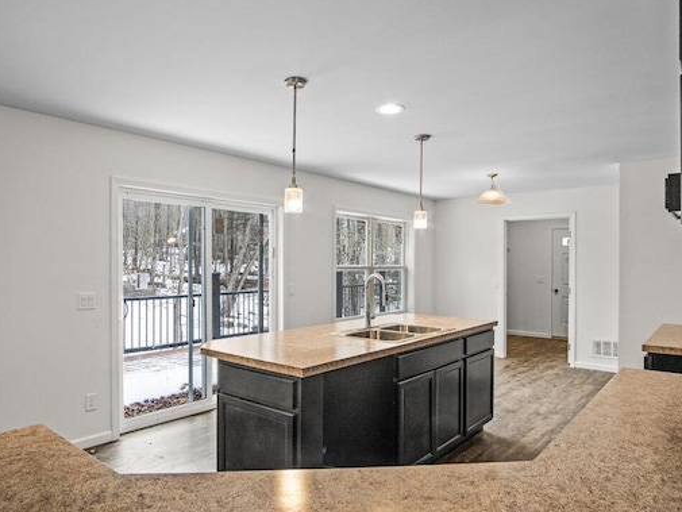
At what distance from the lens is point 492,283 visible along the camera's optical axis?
7.13 m

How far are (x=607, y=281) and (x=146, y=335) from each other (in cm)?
539

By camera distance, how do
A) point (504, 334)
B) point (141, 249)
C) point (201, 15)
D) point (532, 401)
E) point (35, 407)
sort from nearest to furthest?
1. point (201, 15)
2. point (35, 407)
3. point (141, 249)
4. point (532, 401)
5. point (504, 334)

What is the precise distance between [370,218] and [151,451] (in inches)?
157

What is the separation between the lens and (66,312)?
3.48 meters

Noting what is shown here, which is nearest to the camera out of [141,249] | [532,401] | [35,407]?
[35,407]

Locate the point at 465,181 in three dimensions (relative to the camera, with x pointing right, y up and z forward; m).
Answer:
(1.52, 0.91, 5.99)

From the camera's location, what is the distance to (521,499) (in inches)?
32.4

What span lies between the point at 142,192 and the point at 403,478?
3709 millimetres

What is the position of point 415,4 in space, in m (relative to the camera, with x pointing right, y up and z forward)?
(0.29, 0.99, 1.94)

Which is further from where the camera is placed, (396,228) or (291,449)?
(396,228)

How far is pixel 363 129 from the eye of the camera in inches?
146

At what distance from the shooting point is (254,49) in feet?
7.67

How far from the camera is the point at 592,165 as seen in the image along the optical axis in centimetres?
501

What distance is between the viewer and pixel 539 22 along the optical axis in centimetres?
209

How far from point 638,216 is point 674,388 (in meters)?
3.78

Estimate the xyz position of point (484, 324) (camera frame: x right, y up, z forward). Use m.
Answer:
(1.13, -0.54, 3.84)

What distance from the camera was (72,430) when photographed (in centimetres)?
350

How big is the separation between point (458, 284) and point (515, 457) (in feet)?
14.0

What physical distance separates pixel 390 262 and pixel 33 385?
4769 mm

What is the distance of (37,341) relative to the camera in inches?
131

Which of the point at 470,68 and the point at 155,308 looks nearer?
the point at 470,68

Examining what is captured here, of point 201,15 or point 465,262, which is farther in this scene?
point 465,262
